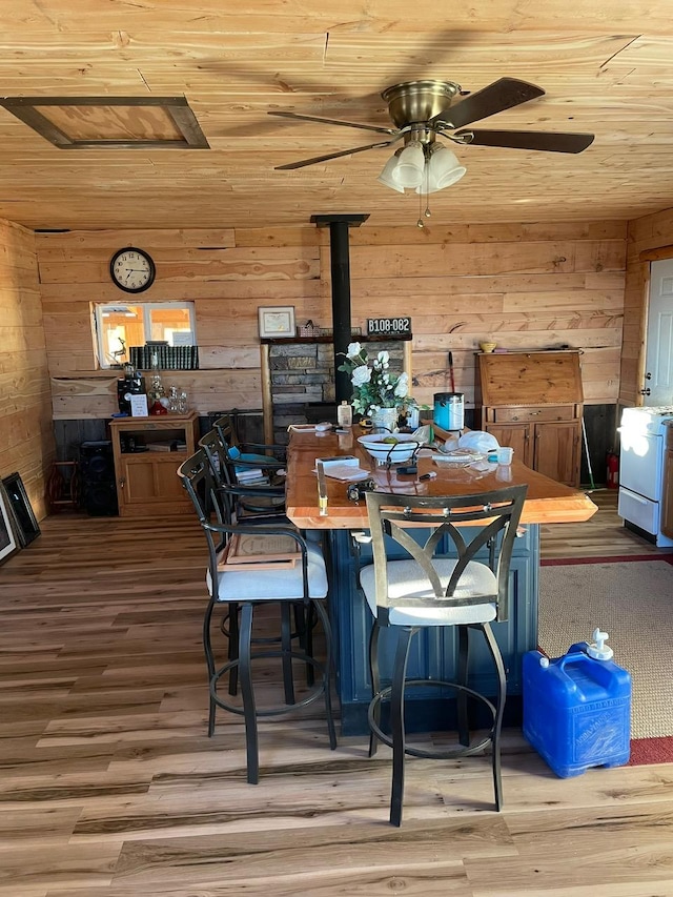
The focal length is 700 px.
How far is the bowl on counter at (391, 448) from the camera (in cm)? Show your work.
Opposite edges: (359, 443), (418, 443)
True span ≈ 25.7 cm
Span in pixels = 418 - 359 = 59 px
Depth = focal length * true span / span in pixels = 700 * 25.7 / 59 = 304.9 cm
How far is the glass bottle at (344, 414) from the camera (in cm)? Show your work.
Opposite edges: (344, 400), (344, 428)
True span ≈ 16.5 cm
Span in pixels = 428 - 400 = 28 px
Depth = focal length * true span / span in pixels = 700 * 16.5 / 28 = 412.5 cm
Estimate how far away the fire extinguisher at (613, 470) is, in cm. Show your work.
Opposite edges: (612, 452), (612, 488)
True span ≈ 34.5 cm
Span in pixels = 488 - 452 = 36 px
Depth = focal length * true span / span in pixels = 700 * 34.5 / 36 = 670.8 cm
